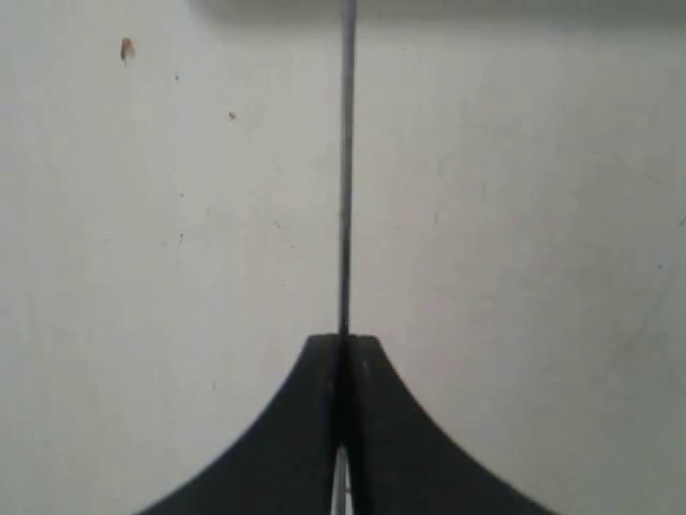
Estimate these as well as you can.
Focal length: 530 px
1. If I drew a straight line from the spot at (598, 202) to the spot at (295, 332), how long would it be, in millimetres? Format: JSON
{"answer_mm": 143}
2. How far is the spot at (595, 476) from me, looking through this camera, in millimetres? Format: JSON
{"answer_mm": 205}
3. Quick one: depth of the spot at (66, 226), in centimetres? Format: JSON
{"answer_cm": 31}
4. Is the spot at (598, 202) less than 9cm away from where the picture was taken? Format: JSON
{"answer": false}
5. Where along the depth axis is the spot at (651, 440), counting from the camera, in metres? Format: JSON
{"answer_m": 0.19}
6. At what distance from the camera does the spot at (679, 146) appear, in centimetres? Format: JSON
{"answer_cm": 17}
